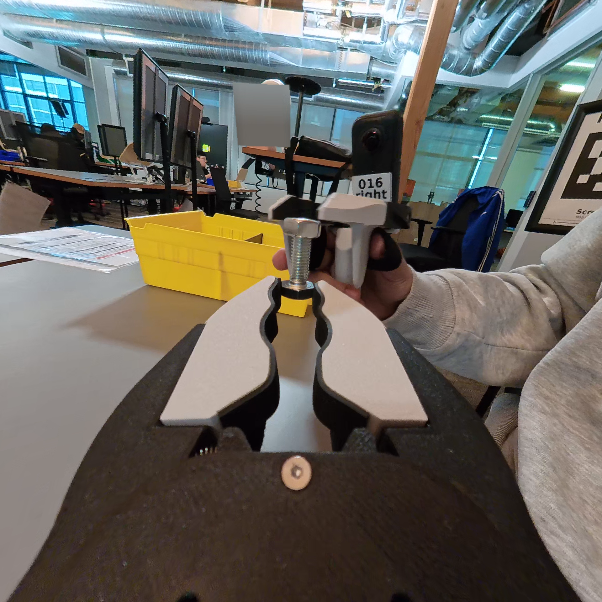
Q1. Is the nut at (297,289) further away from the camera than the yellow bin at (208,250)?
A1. no

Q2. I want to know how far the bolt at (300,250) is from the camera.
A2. approx. 12.2 cm

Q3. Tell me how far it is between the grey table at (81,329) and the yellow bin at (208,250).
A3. approx. 17.1 cm

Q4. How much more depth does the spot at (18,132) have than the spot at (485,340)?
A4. approx. 215.1 cm

